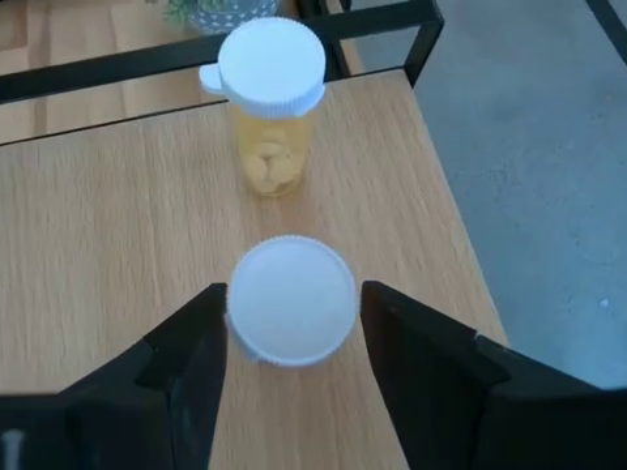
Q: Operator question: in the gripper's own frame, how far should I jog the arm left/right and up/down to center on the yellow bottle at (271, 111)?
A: Left: 0.007 meters / up: 0.048 meters
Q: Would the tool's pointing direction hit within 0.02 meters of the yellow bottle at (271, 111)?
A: No
